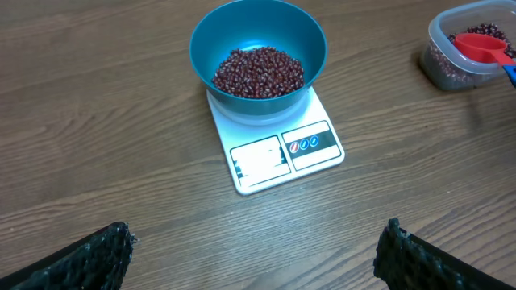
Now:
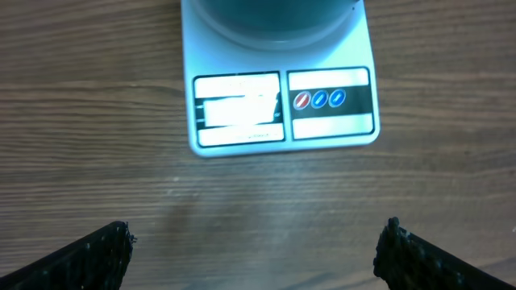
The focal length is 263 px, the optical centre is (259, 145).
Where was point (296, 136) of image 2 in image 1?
[297, 168]
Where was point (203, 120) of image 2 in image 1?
[241, 172]
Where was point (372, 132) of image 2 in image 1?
[340, 155]
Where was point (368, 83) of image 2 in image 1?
[328, 128]
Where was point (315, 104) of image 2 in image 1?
[302, 147]
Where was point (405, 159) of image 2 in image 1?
[367, 166]
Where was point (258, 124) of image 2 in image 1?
[273, 166]
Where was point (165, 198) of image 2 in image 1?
[228, 226]
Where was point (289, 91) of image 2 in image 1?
[286, 144]
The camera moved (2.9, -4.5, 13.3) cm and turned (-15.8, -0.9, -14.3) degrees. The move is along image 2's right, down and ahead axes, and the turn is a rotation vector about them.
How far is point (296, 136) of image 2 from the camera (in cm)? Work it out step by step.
In image 1: (297, 168)
Lens distortion: small
With the camera's turn undone = (297, 168) rotated by (15.8, 0.9, 14.3) degrees = (304, 105)
Disparity in y = 105 - 136 = -31 px
Pixels from centre = 105 - 145 = -40 px
Depth = (focal length * move down - pixels from centre * move ahead) / disparity = (263 * (-4.5) - (-40) * 13.3) / (-31) = (-1183.5 - (-532)) / (-31) = -651.5 / (-31) = 21.0 cm
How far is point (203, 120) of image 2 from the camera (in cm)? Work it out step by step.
In image 1: (241, 172)
Lens distortion: small
With the camera's turn undone = (241, 172) rotated by (15.8, 0.9, 14.3) degrees = (248, 95)
Disparity in x = 248 - 203 = 45 px
Pixels from centre = 248 - 259 = -11 px
Depth = (focal length * move right - pixels from centre * move ahead) / disparity = (263 * 2.9 - (-11) * 13.3) / 45 = (762.7 - (-146.3)) / 45 = 909 / 45 = 20.2 cm
